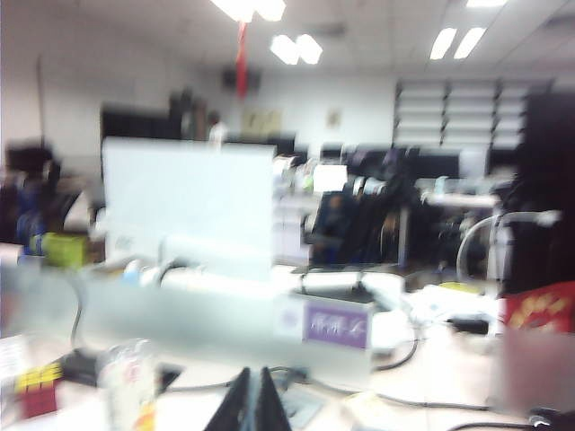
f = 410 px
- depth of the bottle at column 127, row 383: 1.6 ft.
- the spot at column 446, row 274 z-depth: 11.0 ft.
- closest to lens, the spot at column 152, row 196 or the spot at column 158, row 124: The spot at column 152, row 196.
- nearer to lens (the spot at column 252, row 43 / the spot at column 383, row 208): The spot at column 383, row 208.
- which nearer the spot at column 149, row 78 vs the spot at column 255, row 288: The spot at column 255, row 288.
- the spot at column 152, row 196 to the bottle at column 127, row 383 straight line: 2.1 ft.
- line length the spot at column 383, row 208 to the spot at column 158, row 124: 12.4 ft.
